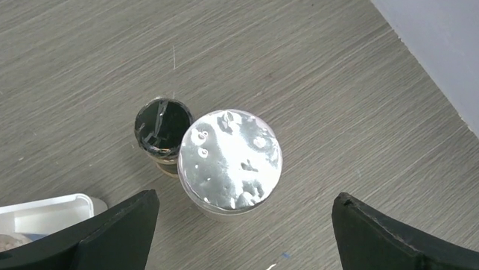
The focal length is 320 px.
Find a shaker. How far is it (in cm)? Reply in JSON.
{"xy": [229, 157], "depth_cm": 17.2}
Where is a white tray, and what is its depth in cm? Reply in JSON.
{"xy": [42, 216], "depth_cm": 28.6}
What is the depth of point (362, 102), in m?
0.35
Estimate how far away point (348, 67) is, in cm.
36.0
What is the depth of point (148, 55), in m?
0.34
